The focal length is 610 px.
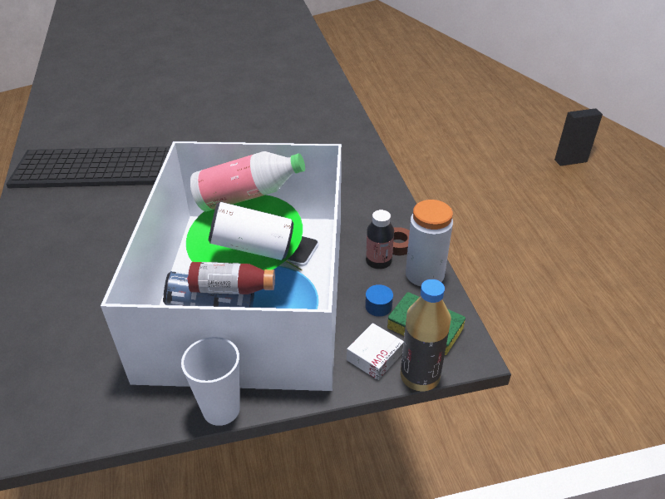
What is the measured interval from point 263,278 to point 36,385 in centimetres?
37.7

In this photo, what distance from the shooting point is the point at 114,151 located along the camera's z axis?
1351 millimetres

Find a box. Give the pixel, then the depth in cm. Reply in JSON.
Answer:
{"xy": [375, 351], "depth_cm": 91.5}

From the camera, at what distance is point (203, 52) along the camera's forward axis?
1.77 meters

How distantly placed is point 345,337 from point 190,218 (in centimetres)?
42.2

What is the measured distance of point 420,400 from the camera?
90.9 centimetres

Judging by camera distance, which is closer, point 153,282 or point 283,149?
point 153,282

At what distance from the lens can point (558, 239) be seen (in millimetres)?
2435

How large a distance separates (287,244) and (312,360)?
18.7 centimetres

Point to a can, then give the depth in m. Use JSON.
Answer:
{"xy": [251, 231], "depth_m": 0.924}

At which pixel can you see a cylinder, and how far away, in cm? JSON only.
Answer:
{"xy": [379, 300], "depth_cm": 99.3}

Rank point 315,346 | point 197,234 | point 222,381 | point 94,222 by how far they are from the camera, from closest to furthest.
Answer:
point 222,381 < point 315,346 < point 197,234 < point 94,222

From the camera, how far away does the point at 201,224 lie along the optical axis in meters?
1.04

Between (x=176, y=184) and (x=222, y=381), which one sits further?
(x=176, y=184)

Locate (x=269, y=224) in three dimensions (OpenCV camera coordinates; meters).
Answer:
(-0.096, -0.037, 0.932)

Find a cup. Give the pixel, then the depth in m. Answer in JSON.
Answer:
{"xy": [212, 366], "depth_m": 0.854}

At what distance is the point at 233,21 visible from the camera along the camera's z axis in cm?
194.7

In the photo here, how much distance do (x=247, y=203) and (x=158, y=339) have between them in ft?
1.07

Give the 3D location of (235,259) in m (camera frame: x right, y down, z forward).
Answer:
(-0.159, 0.016, 1.004)

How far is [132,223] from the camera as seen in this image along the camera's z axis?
3.908 feet

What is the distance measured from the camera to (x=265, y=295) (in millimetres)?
1032
